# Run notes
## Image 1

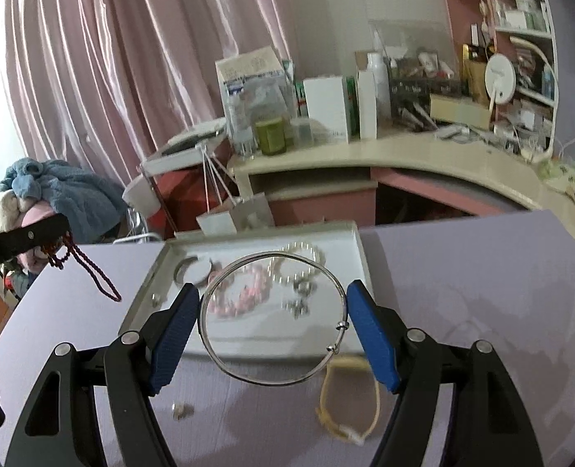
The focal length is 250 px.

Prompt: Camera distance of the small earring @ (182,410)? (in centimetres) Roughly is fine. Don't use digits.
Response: nineteen centimetres

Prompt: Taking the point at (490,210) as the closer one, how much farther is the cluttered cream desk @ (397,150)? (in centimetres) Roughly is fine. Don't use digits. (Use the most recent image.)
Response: fifteen centimetres

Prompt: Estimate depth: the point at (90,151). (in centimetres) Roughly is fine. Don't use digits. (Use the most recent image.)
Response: ninety-six centimetres

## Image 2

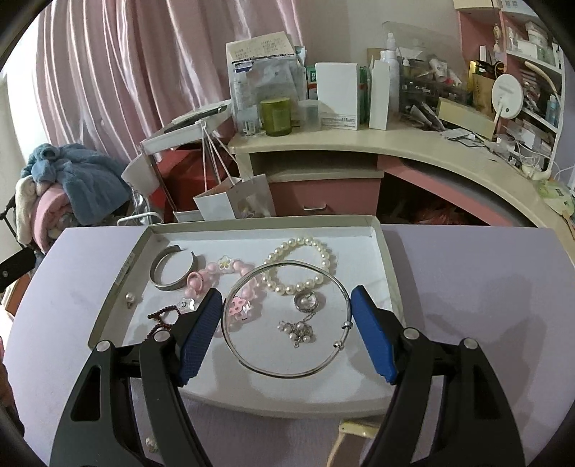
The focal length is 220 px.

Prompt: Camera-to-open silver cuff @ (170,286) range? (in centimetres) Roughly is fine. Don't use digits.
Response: twenty-one centimetres

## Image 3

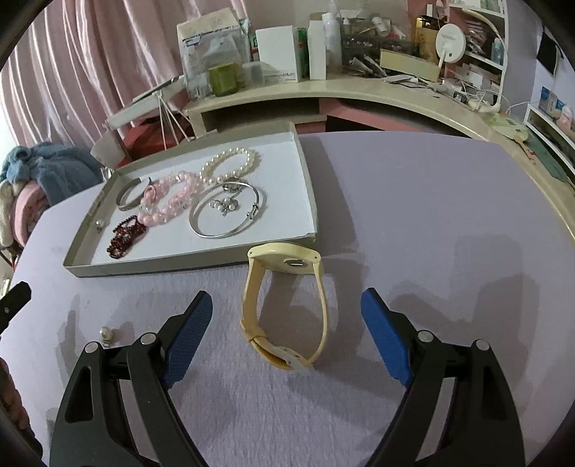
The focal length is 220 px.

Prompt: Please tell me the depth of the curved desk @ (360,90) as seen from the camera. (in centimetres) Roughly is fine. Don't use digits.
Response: forty-six centimetres

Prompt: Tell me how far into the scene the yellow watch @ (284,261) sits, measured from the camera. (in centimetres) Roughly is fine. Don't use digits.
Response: fourteen centimetres

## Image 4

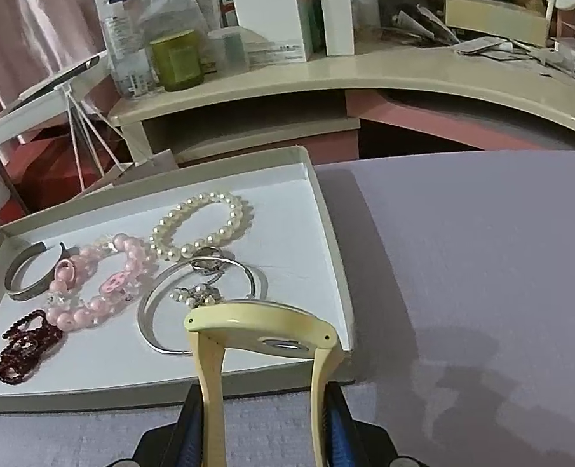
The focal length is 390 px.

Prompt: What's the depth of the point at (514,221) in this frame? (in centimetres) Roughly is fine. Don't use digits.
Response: twenty-four centimetres

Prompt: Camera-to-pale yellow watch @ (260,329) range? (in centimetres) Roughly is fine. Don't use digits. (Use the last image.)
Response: eleven centimetres

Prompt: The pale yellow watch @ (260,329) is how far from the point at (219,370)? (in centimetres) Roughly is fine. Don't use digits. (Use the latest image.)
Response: two centimetres

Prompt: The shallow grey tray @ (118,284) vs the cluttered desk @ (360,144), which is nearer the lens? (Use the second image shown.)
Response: the shallow grey tray

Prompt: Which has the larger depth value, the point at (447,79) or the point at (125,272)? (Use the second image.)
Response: the point at (447,79)

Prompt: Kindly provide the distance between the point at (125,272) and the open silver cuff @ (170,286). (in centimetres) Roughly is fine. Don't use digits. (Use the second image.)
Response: seven centimetres

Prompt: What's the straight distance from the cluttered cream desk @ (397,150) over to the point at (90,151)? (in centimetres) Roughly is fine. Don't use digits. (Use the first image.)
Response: one hundred thirty-six centimetres

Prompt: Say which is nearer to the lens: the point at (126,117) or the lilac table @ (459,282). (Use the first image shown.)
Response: the lilac table @ (459,282)

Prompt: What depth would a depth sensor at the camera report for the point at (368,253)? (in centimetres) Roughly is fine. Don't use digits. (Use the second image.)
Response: twenty-two centimetres

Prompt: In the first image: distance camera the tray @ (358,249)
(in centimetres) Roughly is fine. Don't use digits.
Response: thirty-one centimetres

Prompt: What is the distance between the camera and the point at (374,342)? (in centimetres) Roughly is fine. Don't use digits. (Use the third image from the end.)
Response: eight centimetres

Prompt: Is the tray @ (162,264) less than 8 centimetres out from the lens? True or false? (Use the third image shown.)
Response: false

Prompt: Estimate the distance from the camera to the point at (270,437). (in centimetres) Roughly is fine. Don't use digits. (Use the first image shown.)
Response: seventeen centimetres

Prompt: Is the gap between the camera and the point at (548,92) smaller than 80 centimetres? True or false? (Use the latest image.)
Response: true

